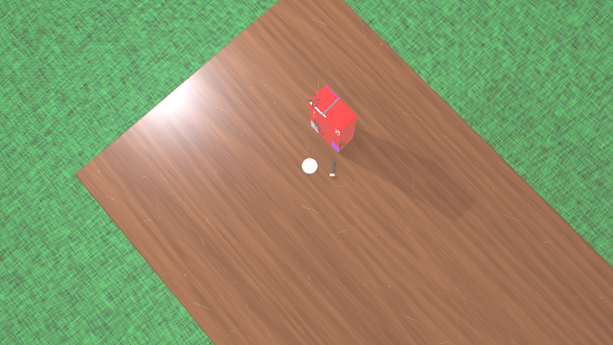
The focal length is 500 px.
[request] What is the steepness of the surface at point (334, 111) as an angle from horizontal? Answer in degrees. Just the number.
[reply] 0
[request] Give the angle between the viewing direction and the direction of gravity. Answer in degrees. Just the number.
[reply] 10
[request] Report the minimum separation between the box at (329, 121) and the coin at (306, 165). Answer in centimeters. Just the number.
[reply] 3.3
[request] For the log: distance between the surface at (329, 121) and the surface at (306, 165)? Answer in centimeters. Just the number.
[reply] 13.4
